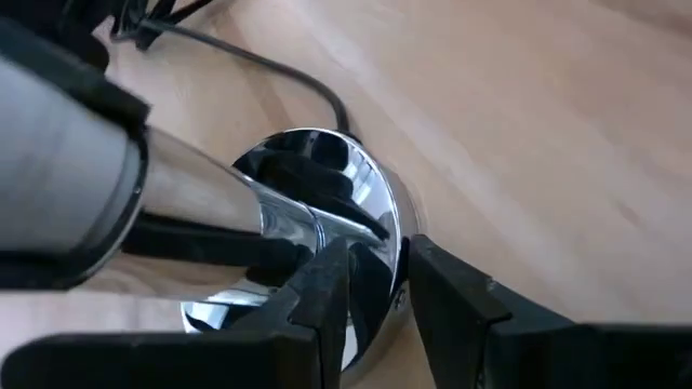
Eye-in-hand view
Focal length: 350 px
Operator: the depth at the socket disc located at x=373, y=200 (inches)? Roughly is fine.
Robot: 5 in
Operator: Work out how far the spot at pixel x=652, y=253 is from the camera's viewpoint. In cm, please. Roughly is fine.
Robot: 8 cm
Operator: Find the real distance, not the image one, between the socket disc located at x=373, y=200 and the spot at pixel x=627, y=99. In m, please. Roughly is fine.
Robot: 0.08 m
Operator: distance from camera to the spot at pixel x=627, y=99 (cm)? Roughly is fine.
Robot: 10 cm
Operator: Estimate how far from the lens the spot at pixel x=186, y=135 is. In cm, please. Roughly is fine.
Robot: 21 cm
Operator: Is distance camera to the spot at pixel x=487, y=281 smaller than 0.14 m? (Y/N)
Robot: Y
